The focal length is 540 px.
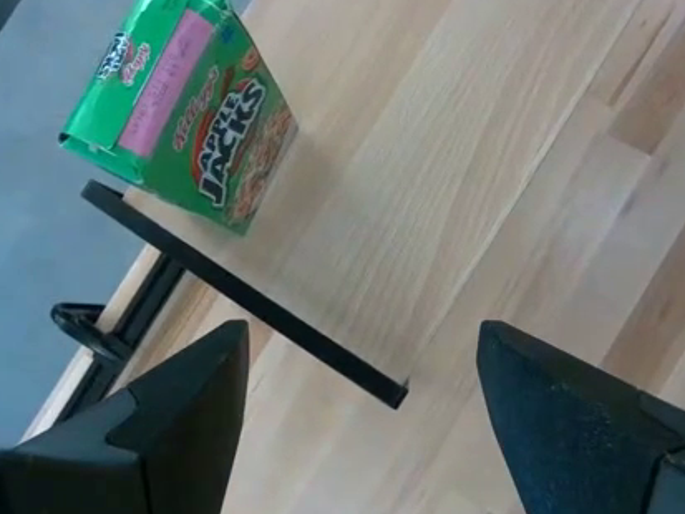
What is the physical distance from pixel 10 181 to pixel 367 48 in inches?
60.47

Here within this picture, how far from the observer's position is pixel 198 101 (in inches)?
8.02

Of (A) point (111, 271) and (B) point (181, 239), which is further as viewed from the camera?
(A) point (111, 271)

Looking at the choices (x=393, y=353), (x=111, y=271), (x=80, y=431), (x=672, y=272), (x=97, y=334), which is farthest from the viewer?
(x=111, y=271)

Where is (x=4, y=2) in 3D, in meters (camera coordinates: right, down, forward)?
(-1.035, -0.779, 1.582)

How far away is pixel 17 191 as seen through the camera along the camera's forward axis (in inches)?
58.67

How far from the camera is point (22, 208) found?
4.857ft

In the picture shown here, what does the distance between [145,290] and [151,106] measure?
11.67 inches

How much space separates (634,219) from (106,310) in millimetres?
441

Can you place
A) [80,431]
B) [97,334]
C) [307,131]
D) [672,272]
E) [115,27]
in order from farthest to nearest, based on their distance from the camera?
1. [115,27]
2. [97,334]
3. [672,272]
4. [307,131]
5. [80,431]

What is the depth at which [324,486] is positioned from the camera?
423 millimetres

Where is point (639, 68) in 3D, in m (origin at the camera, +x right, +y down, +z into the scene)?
(0.236, -0.150, 0.432)

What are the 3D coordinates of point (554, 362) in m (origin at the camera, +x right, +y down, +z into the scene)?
(0.034, 0.017, 0.087)

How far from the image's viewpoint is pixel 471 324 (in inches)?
16.70

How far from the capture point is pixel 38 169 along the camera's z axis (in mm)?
1487

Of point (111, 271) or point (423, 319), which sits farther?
point (111, 271)

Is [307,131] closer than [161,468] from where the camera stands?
No

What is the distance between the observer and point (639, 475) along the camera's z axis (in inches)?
2.45

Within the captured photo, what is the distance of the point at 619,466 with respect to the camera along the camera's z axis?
0.066 metres

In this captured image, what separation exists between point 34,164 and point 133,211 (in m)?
1.461

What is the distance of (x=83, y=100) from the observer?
0.189 metres

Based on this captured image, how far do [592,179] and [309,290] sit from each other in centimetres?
26.3

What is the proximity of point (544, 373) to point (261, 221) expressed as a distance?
238 millimetres
